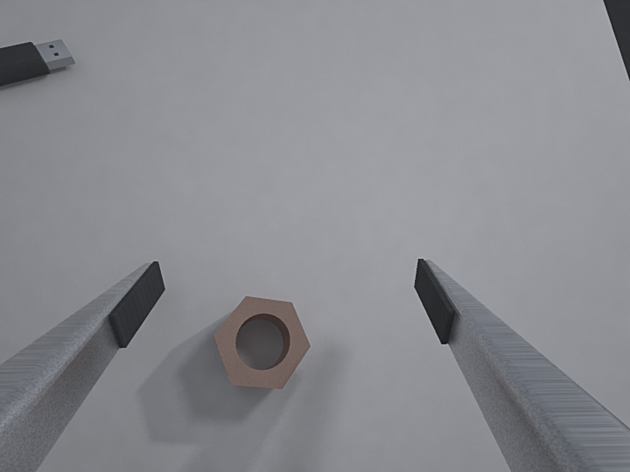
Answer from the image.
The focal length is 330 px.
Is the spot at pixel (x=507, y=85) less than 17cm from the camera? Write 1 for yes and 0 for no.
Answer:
0
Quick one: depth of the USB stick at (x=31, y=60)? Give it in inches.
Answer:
6in.
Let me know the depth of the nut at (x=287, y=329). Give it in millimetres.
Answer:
132mm.
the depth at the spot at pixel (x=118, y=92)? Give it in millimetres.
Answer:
169mm.
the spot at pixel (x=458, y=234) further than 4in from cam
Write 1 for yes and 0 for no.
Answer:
1
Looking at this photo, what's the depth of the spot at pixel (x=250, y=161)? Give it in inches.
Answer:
7in.
